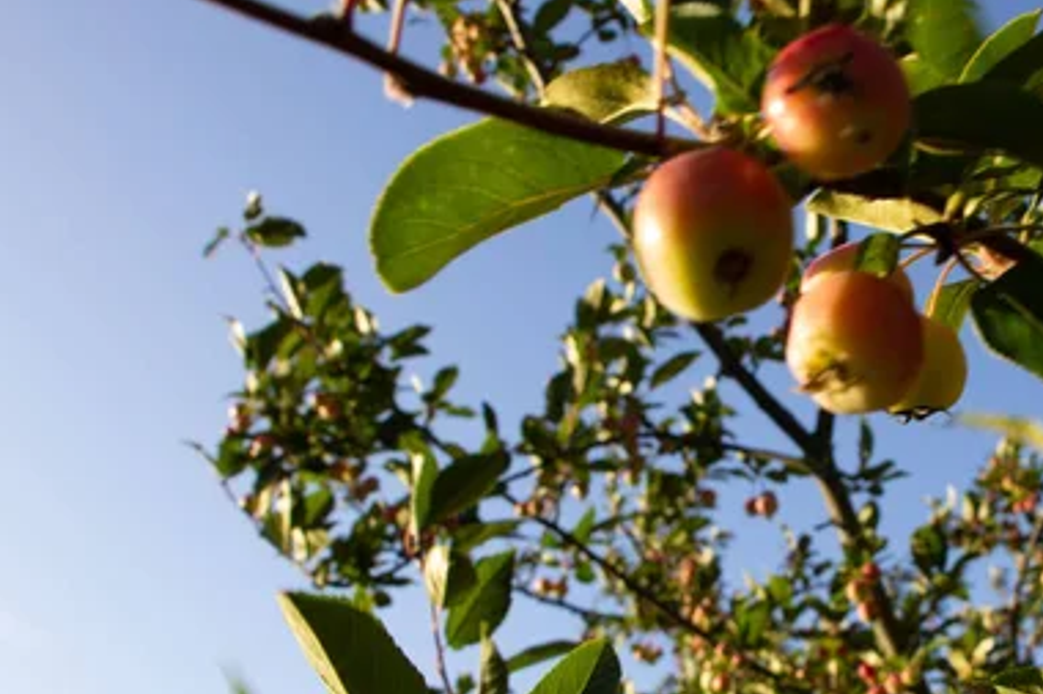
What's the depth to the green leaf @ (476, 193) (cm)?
36.0
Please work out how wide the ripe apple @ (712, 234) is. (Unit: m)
0.032
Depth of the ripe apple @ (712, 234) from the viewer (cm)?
31.6
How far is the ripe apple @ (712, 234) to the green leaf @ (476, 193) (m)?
0.069
